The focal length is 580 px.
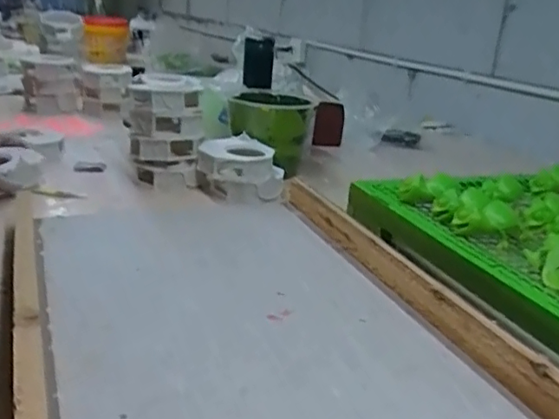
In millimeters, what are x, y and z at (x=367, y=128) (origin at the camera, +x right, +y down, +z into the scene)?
(208, -191, 1360)

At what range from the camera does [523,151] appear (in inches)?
60.70

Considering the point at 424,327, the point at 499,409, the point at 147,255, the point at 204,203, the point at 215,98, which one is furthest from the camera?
the point at 215,98

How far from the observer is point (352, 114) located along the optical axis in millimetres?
1369

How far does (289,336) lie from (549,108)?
1.205 m

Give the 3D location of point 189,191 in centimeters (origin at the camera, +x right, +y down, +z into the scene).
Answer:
(-14.6, -2.9, 93.3)

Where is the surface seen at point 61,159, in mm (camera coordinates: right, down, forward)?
(-379, -86, 1002)

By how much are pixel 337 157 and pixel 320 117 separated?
9.5 centimetres

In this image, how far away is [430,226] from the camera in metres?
0.700

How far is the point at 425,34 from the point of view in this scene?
1764mm

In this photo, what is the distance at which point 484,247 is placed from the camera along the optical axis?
2.159 ft

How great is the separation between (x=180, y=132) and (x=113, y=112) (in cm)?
56.2

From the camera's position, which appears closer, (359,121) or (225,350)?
(225,350)

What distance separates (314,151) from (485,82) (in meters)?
0.667

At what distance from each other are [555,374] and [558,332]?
0.063 m

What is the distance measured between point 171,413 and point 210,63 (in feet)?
7.127

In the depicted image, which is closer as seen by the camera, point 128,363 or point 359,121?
point 128,363

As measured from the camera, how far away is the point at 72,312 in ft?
1.847

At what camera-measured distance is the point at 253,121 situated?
988 mm

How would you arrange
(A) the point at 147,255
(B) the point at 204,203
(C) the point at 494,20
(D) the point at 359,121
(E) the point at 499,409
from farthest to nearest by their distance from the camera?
(C) the point at 494,20 > (D) the point at 359,121 > (B) the point at 204,203 > (A) the point at 147,255 > (E) the point at 499,409

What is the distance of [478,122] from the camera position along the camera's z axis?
1.639 metres

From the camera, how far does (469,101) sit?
1.642 m

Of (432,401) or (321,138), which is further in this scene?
(321,138)
